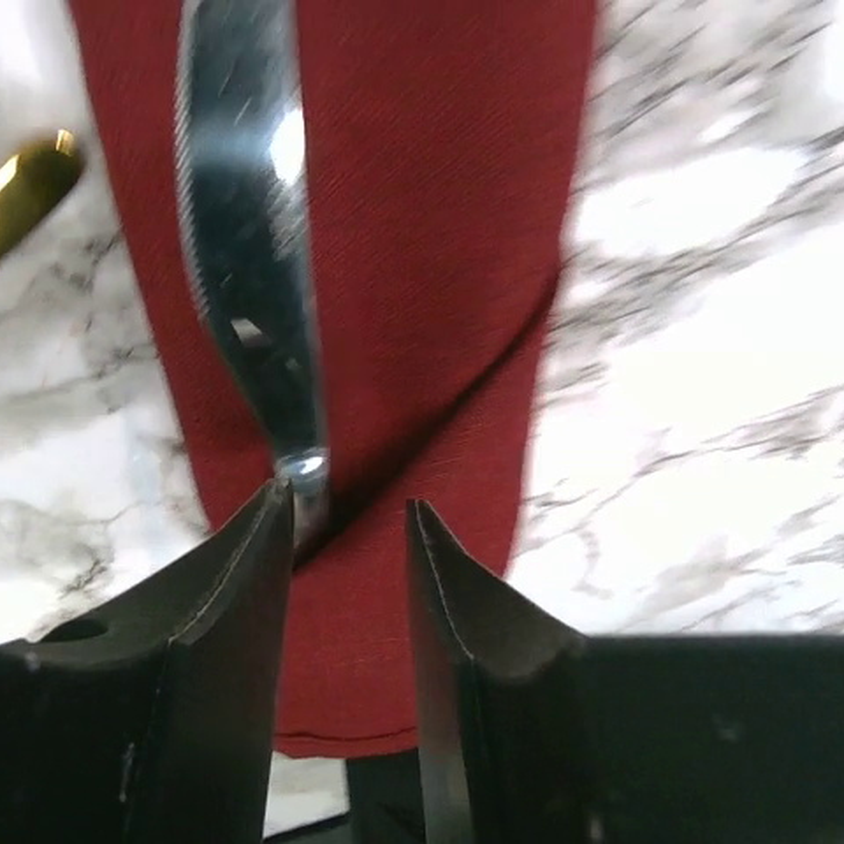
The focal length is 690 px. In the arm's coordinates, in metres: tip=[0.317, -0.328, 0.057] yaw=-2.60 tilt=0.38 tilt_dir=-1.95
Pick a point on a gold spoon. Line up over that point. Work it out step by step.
Gold spoon: pixel (43, 171)
Going straight down, the gripper lands at: (319, 446)
Offset right in the image ≈ -0.046 m
Offset up in the image ≈ 0.067 m
Image right, in the arm's axes = (cos(yaw), sin(yaw)) = (cos(-2.60), sin(-2.60)) = (-0.857, -0.516)
Image up, in the arm's axes = (-sin(yaw), cos(yaw)) = (0.516, -0.857)
Move = offset right × image right + offset up × image up = -0.046 × (-0.857, -0.516) + 0.067 × (0.516, -0.857) = (0.074, -0.034) m
New position = tip + move = (0.317, -0.328) + (0.074, -0.034) = (0.391, -0.362) m
Distance to move = √(0.074² + (-0.034)²) = 0.081 m
Lined up already (within 0.02 m)? 0.081 ≥ 0.02, so no
